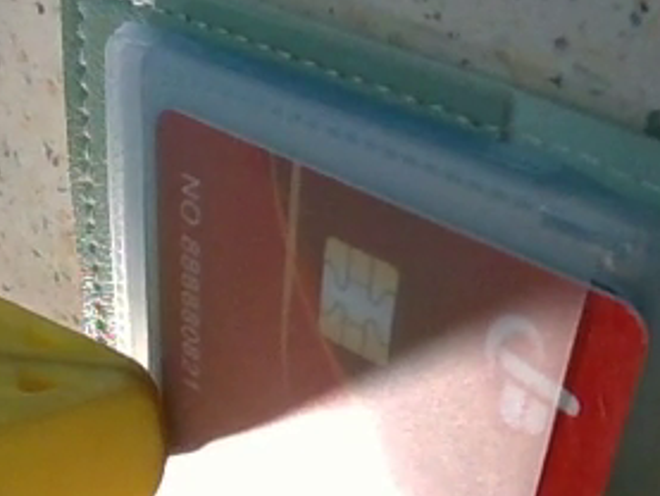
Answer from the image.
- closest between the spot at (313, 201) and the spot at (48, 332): the spot at (313, 201)
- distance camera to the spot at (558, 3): 7.6 centimetres
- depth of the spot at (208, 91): 9.7 centimetres
